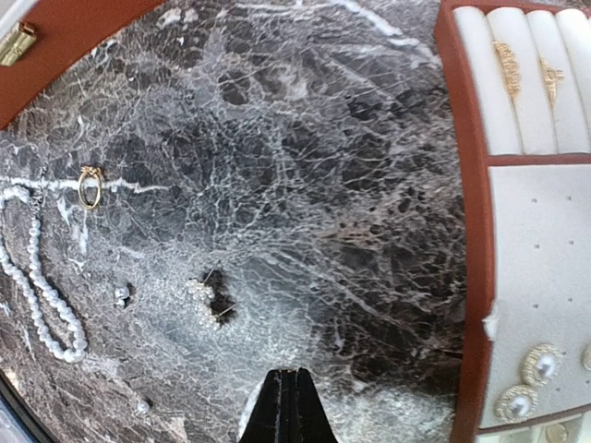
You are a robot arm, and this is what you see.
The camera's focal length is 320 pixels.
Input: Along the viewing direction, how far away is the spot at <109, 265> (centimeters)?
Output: 14.9 centimeters
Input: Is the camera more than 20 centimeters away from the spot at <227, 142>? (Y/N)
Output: N
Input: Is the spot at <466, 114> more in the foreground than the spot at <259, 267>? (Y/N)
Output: Y
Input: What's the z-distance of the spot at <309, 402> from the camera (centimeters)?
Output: 7.2 centimeters
